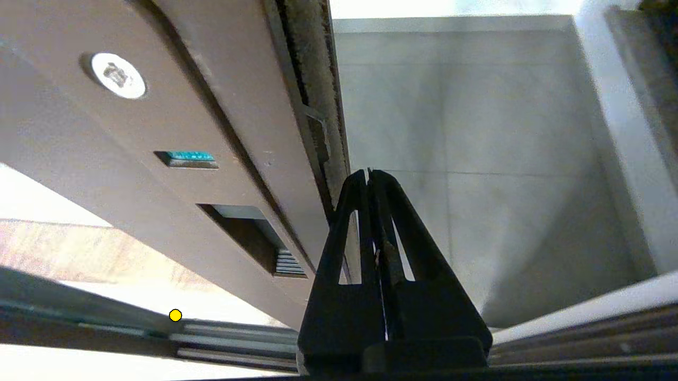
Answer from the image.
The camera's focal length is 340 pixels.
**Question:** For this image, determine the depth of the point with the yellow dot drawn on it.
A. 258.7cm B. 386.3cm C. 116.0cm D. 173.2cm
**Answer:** C. 116.0cm

